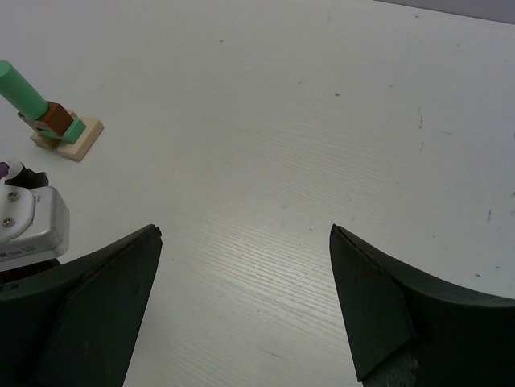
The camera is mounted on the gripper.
Q1. Which image half, left or right, should the arm drop a lid in so it is on the other side from the dark brown cube near (x=56, y=120)?
A1. Right.

Q2. Which side of centre would the dark brown cube near (x=56, y=120) appear on in a copy of this photo wrongly mirrored left-to-right twice, right or left?
A2. Left.

